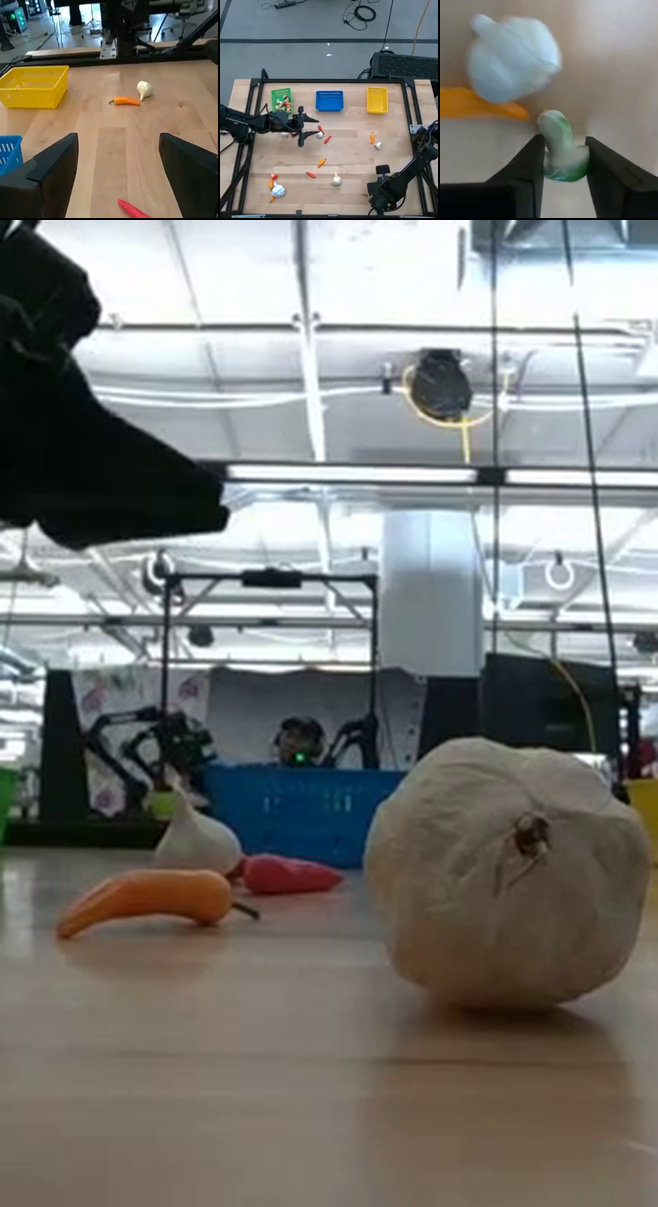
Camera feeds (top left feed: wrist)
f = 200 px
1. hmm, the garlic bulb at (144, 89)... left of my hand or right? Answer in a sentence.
That's right.
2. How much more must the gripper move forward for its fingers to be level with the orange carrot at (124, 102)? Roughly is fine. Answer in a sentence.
That'd be 30 cm.
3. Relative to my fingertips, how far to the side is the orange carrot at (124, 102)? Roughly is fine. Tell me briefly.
4 cm to the right, approximately.
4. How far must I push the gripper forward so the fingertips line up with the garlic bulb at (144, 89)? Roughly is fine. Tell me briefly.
Looks like 31 cm.
